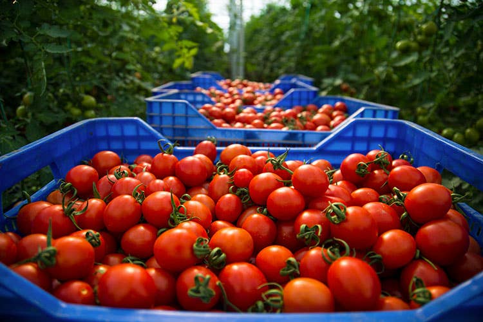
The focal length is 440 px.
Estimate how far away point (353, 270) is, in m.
0.42
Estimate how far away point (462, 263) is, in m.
0.48
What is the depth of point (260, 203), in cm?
55.8
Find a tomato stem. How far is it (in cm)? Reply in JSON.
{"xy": [201, 288], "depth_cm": 42.7}
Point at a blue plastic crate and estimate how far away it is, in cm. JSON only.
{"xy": [199, 127], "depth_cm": 86.7}
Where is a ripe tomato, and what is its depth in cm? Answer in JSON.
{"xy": [127, 287], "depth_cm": 40.9}
